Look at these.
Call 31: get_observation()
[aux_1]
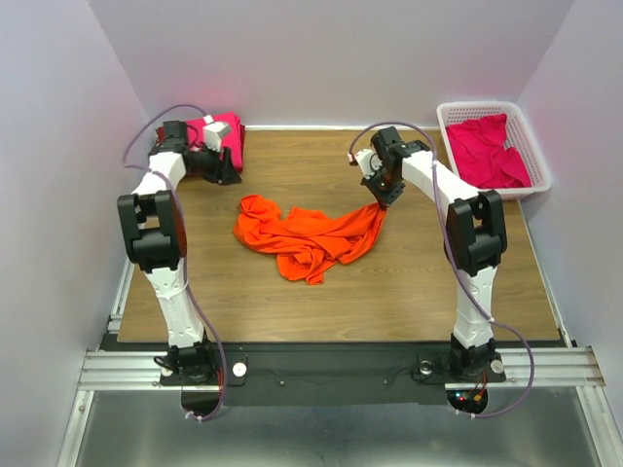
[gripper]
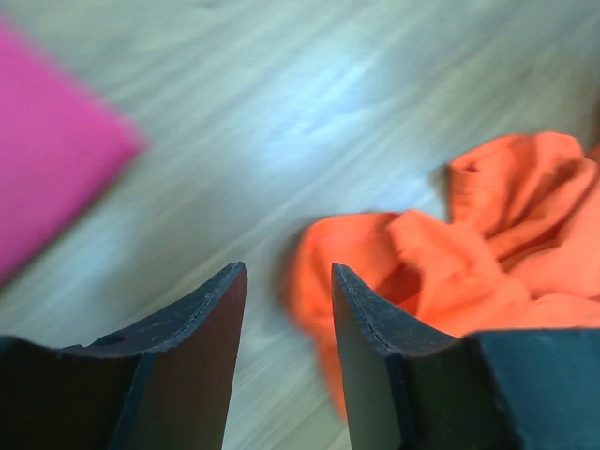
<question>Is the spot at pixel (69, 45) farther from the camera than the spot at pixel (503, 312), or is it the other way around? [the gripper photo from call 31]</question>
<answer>spot at pixel (503, 312)</answer>
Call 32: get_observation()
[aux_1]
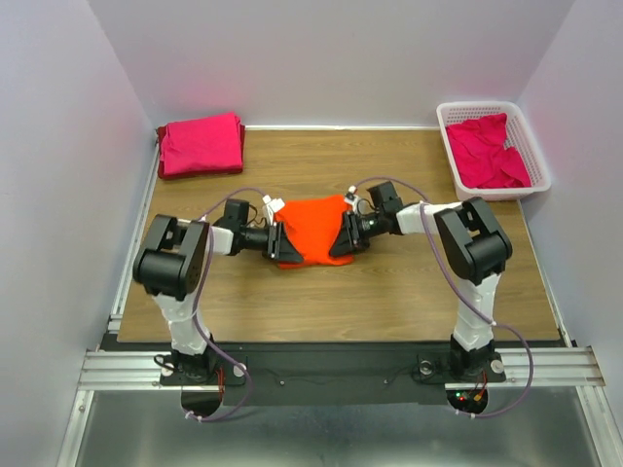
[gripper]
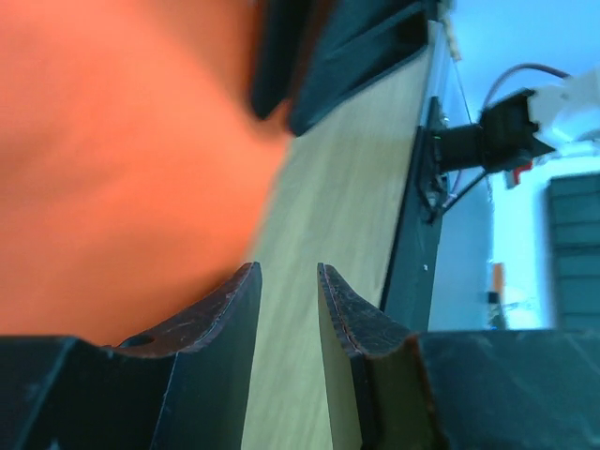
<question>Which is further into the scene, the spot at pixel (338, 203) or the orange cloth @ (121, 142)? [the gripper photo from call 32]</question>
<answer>spot at pixel (338, 203)</answer>
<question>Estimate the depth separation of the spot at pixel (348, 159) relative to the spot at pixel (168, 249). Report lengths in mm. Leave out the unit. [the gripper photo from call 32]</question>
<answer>142</answer>
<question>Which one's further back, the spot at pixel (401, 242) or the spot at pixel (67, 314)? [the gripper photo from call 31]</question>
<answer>spot at pixel (401, 242)</answer>
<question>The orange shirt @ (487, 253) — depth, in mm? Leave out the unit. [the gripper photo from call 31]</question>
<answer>234</answer>
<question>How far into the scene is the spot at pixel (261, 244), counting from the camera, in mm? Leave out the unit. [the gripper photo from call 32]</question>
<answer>201</answer>
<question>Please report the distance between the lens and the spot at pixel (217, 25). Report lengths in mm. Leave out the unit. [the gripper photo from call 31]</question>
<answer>213</answer>
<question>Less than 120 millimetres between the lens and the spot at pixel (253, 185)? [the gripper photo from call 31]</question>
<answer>Nope.</answer>
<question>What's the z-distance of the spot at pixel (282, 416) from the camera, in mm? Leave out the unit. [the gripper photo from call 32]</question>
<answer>211</answer>
